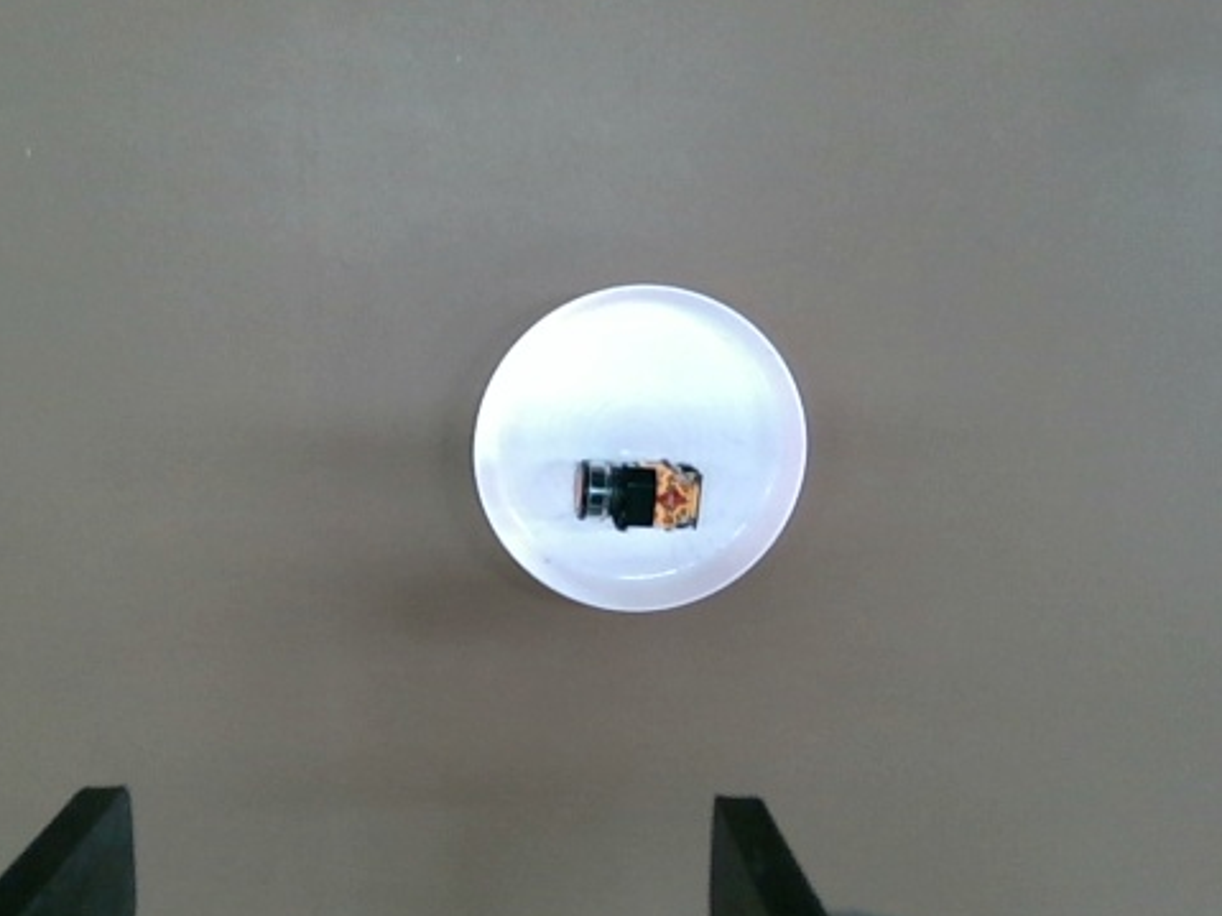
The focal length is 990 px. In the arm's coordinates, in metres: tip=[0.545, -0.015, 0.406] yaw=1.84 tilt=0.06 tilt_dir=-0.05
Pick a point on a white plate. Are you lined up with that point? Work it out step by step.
White plate: pixel (633, 373)
Spot straight below the gripper: (482, 446)
Offset right in the image ≈ 0.085 m
Offset up in the image ≈ 0.039 m
Image right, in the arm's axes = (cos(yaw), sin(yaw)) = (cos(1.84), sin(1.84)) = (-0.266, 0.964)
Image up, in the arm's axes = (-sin(yaw), cos(yaw)) = (-0.964, -0.266)
Move = offset right * image right + offset up * image up = 0.085 * (-0.266, 0.964) + 0.039 * (-0.964, -0.266) = (-0.060, 0.072) m
Target = tip + move = (0.545, -0.015) + (-0.060, 0.072) = (0.485, 0.057) m
Length of the move = sqrt((-0.060)^2 + 0.072^2) = 0.094 m
Lined up (within 0.02 m)? 0.094 >= 0.02, so no
